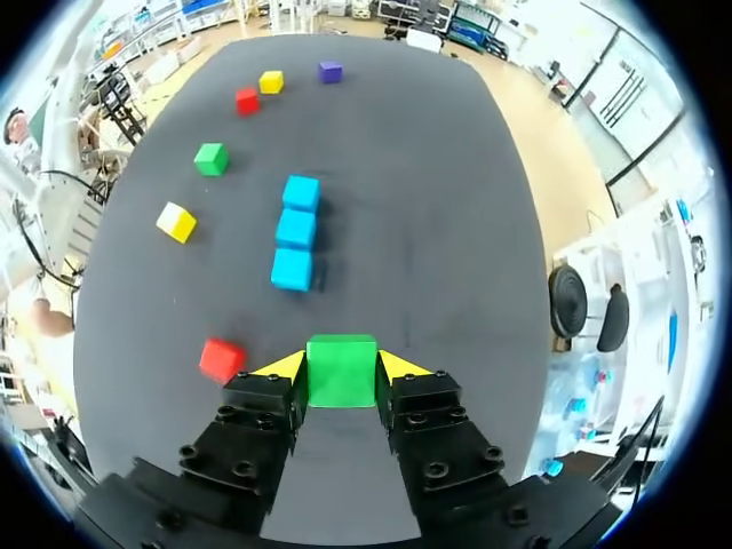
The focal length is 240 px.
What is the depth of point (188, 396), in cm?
18.2
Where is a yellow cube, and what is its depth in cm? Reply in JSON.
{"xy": [176, 222], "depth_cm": 20.2}
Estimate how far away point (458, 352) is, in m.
0.220
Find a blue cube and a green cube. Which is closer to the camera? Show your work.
Blue cube: at (293, 263), depth ≈ 20.2 cm
Green cube: at (212, 159), depth ≈ 22.6 cm
Comparison: 20.2 < 22.6
Answer: blue cube
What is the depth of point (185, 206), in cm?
23.9
